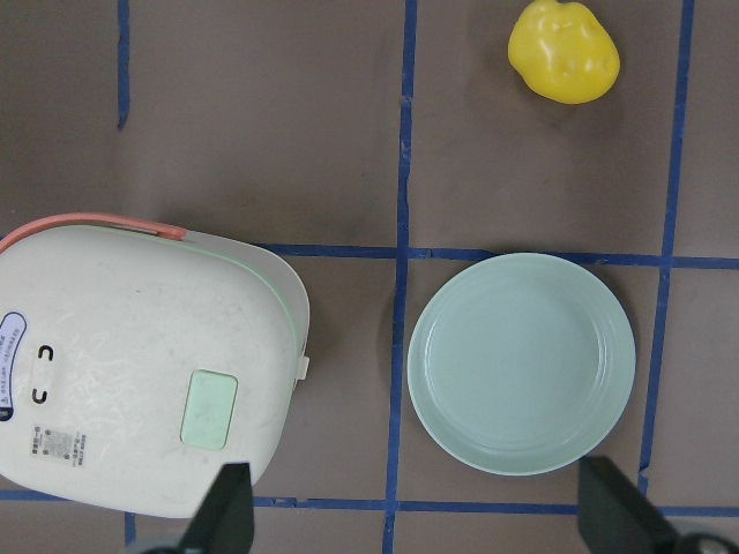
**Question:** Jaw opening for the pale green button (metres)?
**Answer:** 0.025 meters

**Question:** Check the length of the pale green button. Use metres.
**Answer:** 0.045 meters

